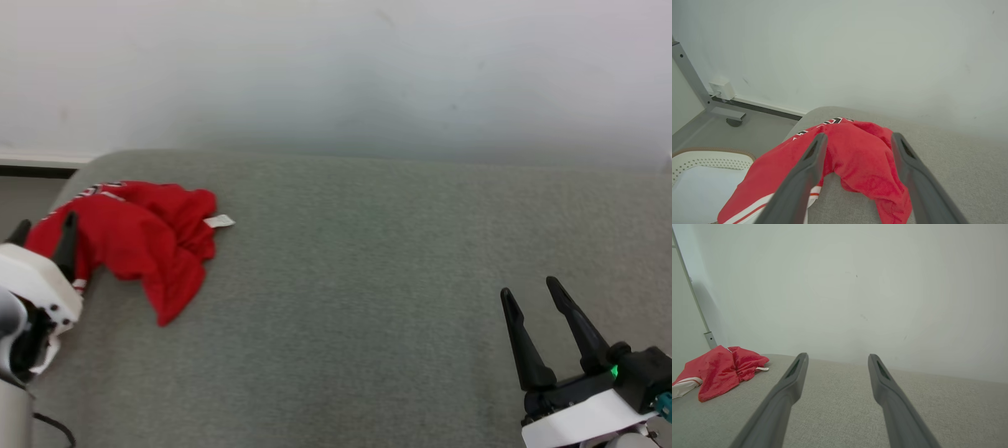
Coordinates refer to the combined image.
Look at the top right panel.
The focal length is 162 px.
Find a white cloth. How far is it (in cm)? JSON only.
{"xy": [689, 192], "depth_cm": 47.8}
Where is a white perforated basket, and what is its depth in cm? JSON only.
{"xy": [695, 162], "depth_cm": 51.6}
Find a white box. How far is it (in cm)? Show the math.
Location: (722, 90)
Endpoints: (716, 76), (728, 99)
Apparent span = √((728 − 716)² + (99 − 76)²) = 26 px
True span ≈ 12.5 cm
Distance = focal length × true span / apparent span = 162 × 12.5 / 26 = 77.9 cm
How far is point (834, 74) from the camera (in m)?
0.620
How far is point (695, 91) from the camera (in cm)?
64.3
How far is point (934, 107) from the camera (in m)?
0.625
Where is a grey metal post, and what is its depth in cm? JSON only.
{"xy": [689, 75], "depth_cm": 60.0}
